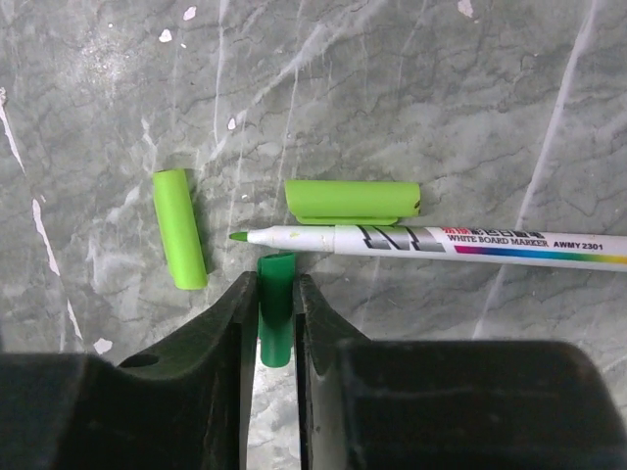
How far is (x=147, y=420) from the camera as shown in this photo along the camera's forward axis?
0.157ft

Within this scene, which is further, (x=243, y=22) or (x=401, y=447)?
(x=243, y=22)

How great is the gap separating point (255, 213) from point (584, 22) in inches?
4.49

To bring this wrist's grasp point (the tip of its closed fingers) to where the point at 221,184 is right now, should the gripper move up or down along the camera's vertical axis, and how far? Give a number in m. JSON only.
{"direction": "up", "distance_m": 0.036}

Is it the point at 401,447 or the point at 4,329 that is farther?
the point at 4,329

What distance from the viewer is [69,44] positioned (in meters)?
0.140

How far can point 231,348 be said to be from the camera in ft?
0.291

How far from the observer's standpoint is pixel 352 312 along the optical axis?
0.154 meters

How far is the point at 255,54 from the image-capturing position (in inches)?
5.31

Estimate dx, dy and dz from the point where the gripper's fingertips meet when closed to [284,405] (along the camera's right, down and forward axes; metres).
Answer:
(0.001, 0.050, 0.019)

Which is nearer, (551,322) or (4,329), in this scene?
(551,322)

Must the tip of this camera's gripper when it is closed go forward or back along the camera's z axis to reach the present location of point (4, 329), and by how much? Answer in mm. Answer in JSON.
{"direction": "forward", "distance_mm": 25}

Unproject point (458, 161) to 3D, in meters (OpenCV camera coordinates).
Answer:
(0.046, -0.023, 0.137)

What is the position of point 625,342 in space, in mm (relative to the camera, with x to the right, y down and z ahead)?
(104, 36, 146)

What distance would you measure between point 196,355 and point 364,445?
0.055m

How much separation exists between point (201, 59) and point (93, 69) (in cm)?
3.9

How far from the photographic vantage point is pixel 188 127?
0.143 m

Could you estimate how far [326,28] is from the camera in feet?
0.429

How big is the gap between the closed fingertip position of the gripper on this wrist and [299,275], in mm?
9

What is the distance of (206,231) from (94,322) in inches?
2.52

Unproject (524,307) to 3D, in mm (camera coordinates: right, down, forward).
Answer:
(71, 25, 147)

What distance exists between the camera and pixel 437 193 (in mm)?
140

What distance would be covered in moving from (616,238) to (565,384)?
0.412ft

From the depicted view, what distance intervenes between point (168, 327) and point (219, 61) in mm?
101

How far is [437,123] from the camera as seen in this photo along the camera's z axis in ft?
0.442

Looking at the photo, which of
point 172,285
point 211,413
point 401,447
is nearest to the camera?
point 401,447

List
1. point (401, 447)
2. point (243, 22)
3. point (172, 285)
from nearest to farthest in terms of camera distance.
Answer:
point (401, 447)
point (243, 22)
point (172, 285)
